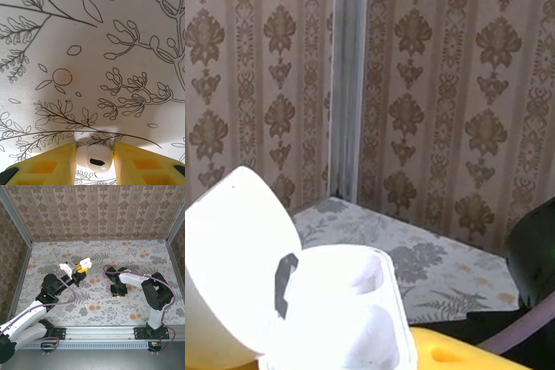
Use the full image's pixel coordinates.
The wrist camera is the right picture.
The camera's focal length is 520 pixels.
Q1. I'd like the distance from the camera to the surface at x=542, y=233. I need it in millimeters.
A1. Roughly 254 millimeters

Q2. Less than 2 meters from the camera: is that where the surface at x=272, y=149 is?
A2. Yes

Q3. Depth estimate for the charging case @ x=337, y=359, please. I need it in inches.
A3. Roughly 2.9 inches

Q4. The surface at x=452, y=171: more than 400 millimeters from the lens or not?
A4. Yes

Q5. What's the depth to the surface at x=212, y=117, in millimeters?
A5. Roughly 715 millimeters

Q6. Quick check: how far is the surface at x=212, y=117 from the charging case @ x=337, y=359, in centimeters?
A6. Roughly 68.9 centimeters

